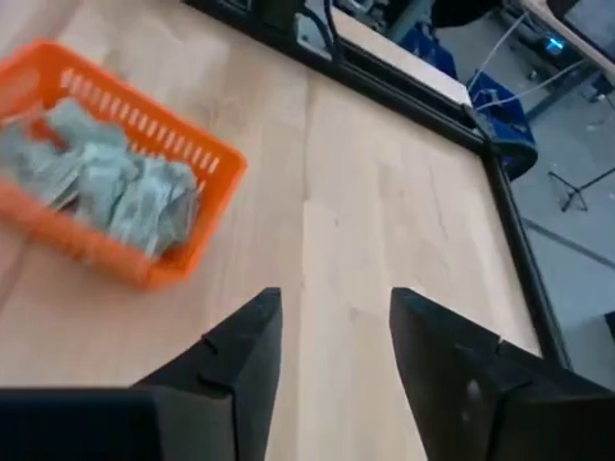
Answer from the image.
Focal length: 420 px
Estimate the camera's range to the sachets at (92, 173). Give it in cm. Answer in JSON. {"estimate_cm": 24.1}
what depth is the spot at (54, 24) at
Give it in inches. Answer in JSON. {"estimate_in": 13.0}
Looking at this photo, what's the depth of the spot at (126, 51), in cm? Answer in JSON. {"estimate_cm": 35.6}
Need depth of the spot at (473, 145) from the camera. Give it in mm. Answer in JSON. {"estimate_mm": 606}
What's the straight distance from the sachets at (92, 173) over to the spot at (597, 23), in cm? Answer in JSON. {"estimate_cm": 257.7}
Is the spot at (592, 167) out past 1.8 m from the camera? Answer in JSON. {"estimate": true}
